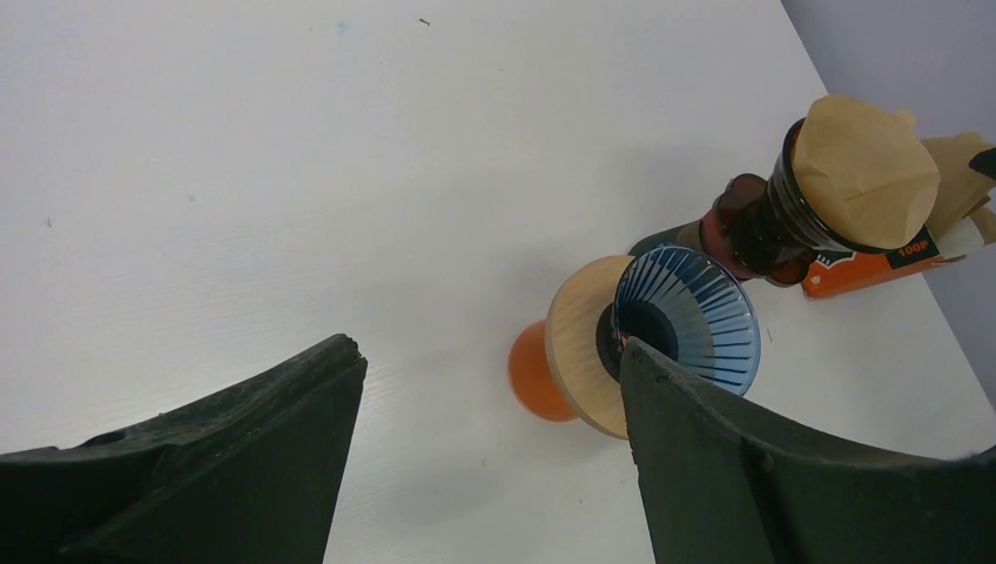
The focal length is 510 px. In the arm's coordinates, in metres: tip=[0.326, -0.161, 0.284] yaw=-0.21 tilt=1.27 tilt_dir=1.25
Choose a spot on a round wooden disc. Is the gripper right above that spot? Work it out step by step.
Round wooden disc: at (590, 388)
Where the gripper would land: (387, 428)
Error right in the image ≈ 0.103 m
Error up in the image ≈ 0.015 m
Image right, in the arm's axes = (cos(yaw), sin(yaw)) = (cos(-0.21), sin(-0.21)) = (0.978, -0.208)
Image up, in the arm's axes = (-sin(yaw), cos(yaw)) = (0.208, 0.978)
Move = error right × image right + error up × image up = 0.103 × (0.978, -0.208) + 0.015 × (0.208, 0.978) = (0.104, -0.007) m
Goal = tip + move = (0.326, -0.161) + (0.104, -0.007) = (0.430, -0.168) m
Distance to move = √(0.104² + (-0.007)²) = 0.104 m
Lined up (within 0.02 m)? 0.104 ≥ 0.02, so no
